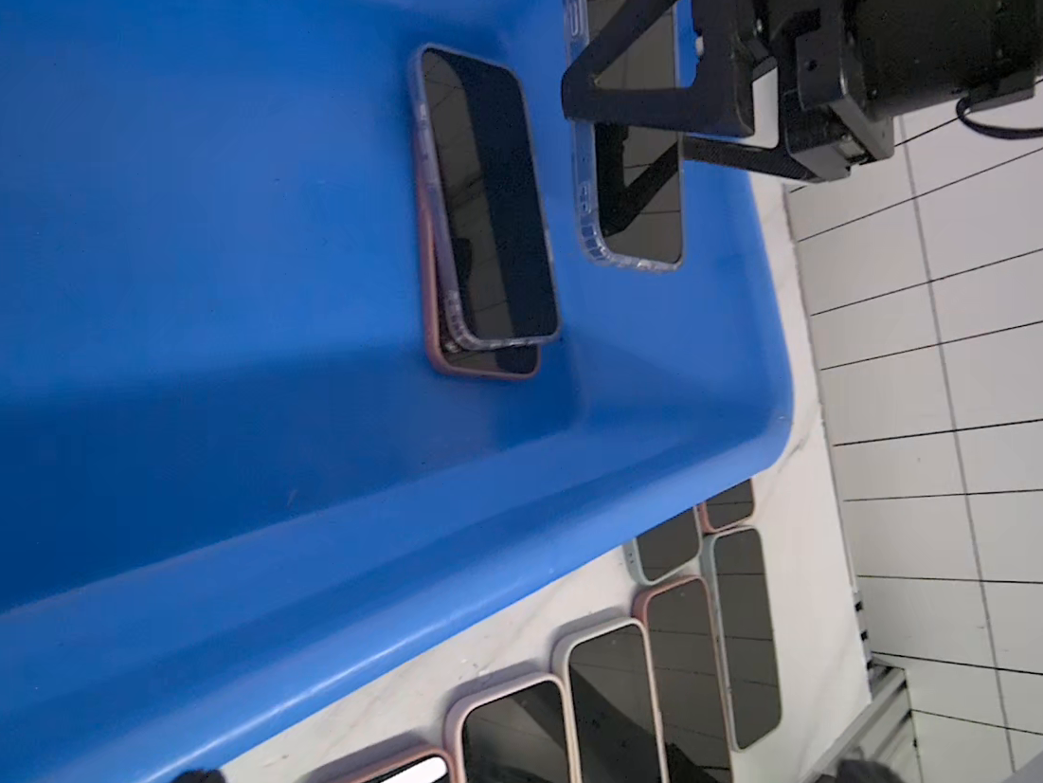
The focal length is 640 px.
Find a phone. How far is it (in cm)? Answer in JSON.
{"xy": [476, 169], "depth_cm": 34.0}
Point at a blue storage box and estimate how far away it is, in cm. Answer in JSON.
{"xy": [34, 472], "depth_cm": 22.2}
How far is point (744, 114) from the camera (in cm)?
18.4
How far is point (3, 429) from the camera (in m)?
0.217
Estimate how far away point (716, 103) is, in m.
0.187
